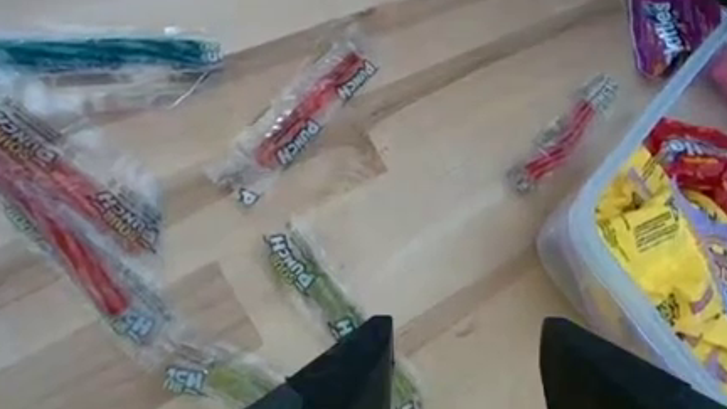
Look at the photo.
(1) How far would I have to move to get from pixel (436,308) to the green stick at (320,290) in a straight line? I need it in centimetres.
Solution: Estimated: 6.4 centimetres.
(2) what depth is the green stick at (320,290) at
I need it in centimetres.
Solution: That's 26.3 centimetres.
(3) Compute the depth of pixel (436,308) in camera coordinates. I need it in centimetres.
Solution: Looks like 28.2 centimetres.
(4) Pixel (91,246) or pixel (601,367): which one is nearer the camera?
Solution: I'd say pixel (601,367).
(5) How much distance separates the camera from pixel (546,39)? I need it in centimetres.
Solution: Roughly 36.5 centimetres.
